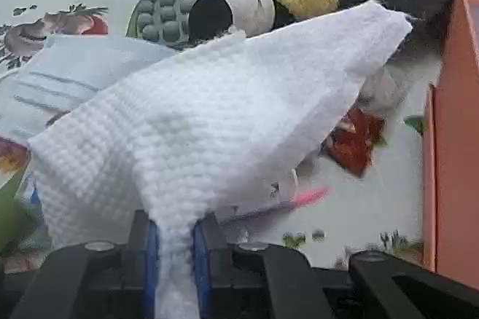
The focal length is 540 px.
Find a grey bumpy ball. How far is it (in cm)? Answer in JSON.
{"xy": [168, 4], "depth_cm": 44.7}
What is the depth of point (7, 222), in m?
0.336
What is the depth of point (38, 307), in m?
0.074
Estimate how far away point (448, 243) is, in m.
0.248
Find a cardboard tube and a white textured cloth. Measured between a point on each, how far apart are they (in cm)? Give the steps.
Cardboard tube: pixel (230, 7), depth ~ 34.7 cm
White textured cloth: pixel (219, 109), depth ~ 14.7 cm
Difference across the image ~ 6.5 cm
Depth difference = 34.7 - 14.7 = 20.0 cm
Distance = sqrt(difference across the image**2 + depth difference**2) = sqrt(6.5**2 + 20.0**2) = 21.0 cm
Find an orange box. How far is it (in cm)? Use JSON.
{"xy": [464, 153], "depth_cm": 24.8}
